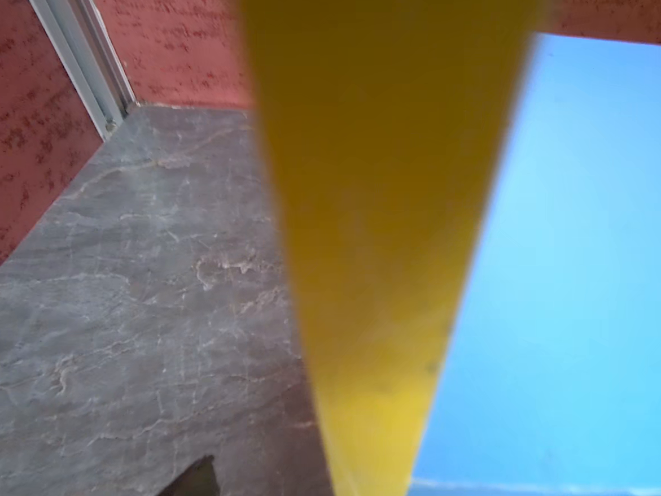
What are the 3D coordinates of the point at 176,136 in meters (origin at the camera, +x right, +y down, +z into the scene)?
(-0.145, -0.102, 0.417)

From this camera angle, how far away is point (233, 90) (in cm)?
47.7

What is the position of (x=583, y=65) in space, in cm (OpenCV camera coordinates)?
(12.1, -8.2, 16.4)

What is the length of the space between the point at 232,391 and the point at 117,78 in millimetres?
393

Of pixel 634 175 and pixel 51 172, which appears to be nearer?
pixel 634 175

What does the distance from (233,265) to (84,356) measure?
96 millimetres

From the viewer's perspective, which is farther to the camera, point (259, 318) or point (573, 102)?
point (259, 318)

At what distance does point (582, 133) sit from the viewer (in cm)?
12.9

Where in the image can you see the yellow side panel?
(383, 216)

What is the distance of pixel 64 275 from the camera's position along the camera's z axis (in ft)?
0.988

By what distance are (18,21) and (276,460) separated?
1.394 ft

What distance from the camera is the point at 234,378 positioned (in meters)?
0.235

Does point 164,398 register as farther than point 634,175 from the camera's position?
Yes

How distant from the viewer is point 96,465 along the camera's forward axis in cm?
21.2

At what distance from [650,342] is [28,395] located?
0.292 metres

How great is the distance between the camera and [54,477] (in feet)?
0.691

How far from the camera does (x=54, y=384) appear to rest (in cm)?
24.6

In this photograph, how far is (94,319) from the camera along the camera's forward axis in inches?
10.78
